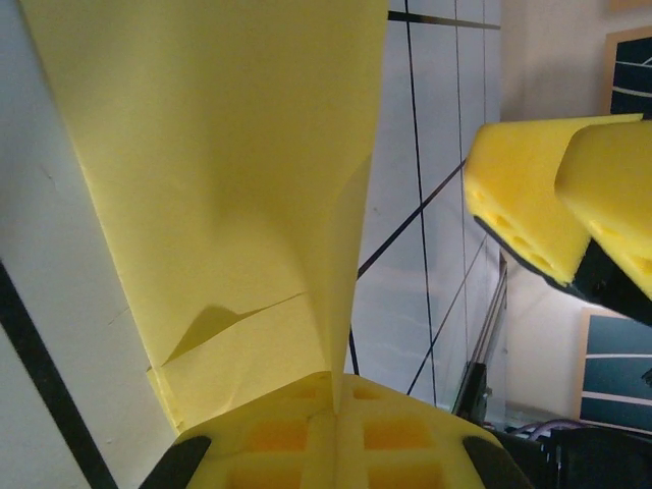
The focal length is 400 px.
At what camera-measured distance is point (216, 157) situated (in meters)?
0.10

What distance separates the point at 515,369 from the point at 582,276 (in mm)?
601

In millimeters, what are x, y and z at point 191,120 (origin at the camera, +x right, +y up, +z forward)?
(-29, 28, 89)

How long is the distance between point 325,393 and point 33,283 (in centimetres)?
5.5

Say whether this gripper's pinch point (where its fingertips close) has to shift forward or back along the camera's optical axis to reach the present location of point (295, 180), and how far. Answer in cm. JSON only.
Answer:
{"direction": "forward", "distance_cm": 2.9}

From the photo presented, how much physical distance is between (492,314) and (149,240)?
0.50 metres

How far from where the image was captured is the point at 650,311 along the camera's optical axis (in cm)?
13.1

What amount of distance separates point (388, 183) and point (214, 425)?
0.15 meters

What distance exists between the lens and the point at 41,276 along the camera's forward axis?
0.223ft

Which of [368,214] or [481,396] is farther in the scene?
[481,396]

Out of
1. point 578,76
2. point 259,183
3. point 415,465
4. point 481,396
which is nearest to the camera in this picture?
point 415,465

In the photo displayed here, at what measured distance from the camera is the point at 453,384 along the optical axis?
1.144 ft

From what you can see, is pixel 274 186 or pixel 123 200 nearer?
pixel 123 200

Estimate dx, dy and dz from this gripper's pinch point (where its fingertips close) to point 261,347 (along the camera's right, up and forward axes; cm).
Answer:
(-2.0, 0.5, 2.3)

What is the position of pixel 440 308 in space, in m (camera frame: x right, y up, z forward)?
(0.084, -0.044, 0.290)

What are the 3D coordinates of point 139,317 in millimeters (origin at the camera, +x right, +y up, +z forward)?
(-39, -15, 84)

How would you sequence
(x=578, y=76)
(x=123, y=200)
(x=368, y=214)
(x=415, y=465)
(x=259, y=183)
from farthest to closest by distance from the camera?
(x=578, y=76) > (x=368, y=214) > (x=259, y=183) > (x=123, y=200) > (x=415, y=465)

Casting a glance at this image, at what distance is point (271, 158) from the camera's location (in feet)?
0.37

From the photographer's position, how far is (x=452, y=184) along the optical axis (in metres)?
0.30

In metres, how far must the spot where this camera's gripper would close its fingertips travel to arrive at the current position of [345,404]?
0.02

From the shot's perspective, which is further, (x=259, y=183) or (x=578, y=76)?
(x=578, y=76)

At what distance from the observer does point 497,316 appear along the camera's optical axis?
0.54 metres

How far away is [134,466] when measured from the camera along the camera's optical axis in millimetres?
86

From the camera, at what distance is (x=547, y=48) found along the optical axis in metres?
0.46

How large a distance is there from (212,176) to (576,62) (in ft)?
1.69

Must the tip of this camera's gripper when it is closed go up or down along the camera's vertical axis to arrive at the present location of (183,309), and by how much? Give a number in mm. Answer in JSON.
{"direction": "up", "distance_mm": 19}

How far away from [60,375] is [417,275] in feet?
0.65
